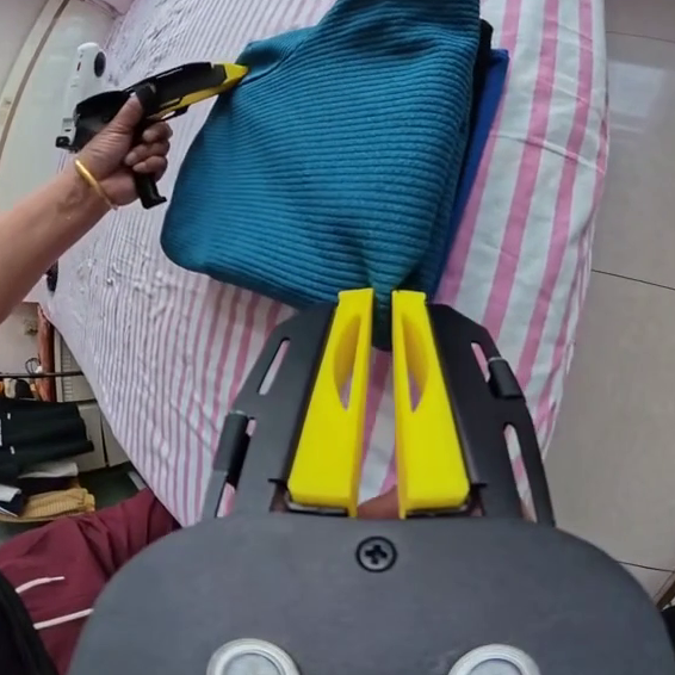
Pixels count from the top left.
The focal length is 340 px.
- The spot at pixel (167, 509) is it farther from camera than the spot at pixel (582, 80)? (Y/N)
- Y
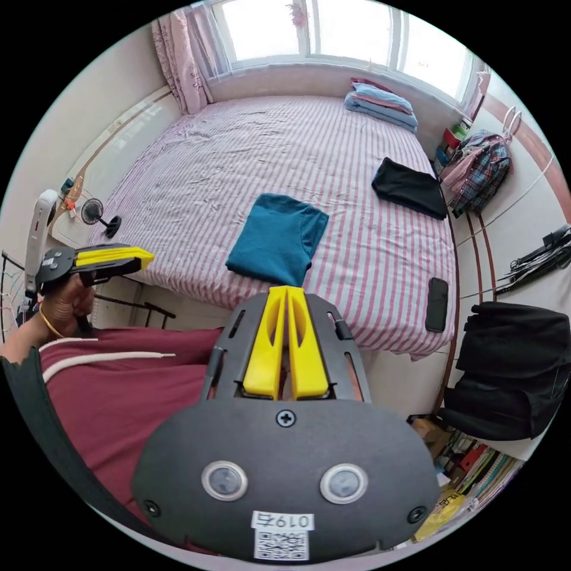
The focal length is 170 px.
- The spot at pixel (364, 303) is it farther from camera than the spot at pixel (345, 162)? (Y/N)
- N
